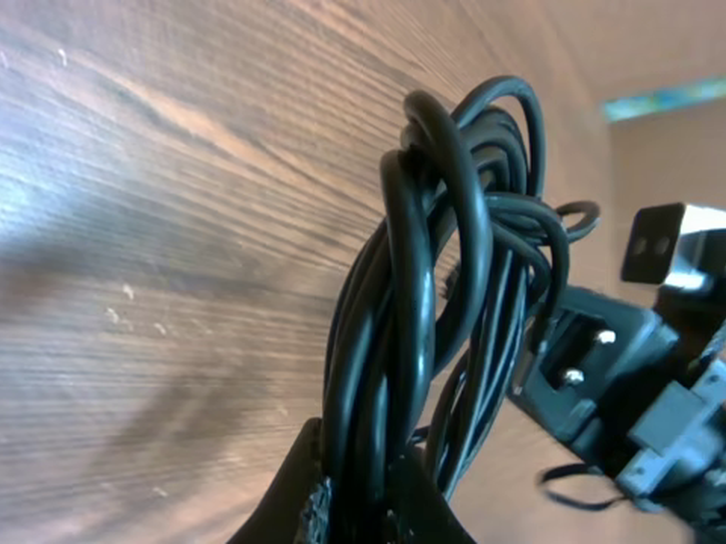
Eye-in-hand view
### Find the distance between the spot at [418, 61] and the camera. Use centimeters. Answer in a sentence.
The distance between the lens and the spot at [418, 61] is 37.9 cm.

### Looking at this photo, is the spot at [629, 197] or the spot at [685, 277] farther from where the picture was taken? Answer in a sentence.
From the camera's viewpoint, the farther of the spot at [629, 197] and the spot at [685, 277] is the spot at [629, 197].

### Depth to the spot at [191, 513], please. Use centimeters. Answer in a sentence.
Seen from the camera, the spot at [191, 513] lies at a depth of 20.4 cm.

### How far is the spot at [191, 513] from the spot at [130, 511], in centimeters? Answer in a sentence.
The segment joining the spot at [191, 513] and the spot at [130, 511] has a length of 2.7 cm.

### Estimate the distance between the camera and the spot at [223, 383]. Use centimeters. Answer in a sentence.
Looking through the camera, the spot at [223, 383] is about 22.1 cm away.

### Let me know the depth of the spot at [103, 458]. Use centimeters. Answer in a sentence.
From where the picture was taken, the spot at [103, 458] is about 17.8 cm away.

### What's the camera's distance to the spot at [130, 511], in centimeters? Answer in a sentence.
Relative to the camera, the spot at [130, 511] sits at a depth of 18.5 cm.

### What is the true 3D distance from the spot at [223, 383] to the spot at [685, 277], in centimeters? Answer in a sentence.
A straight line from the spot at [223, 383] to the spot at [685, 277] would be 21.4 cm long.

